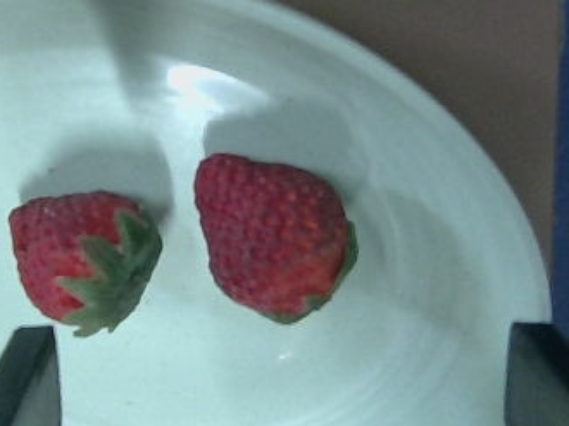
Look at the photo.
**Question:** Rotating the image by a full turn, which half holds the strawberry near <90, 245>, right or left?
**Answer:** Left

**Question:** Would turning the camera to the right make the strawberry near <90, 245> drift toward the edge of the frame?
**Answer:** Yes

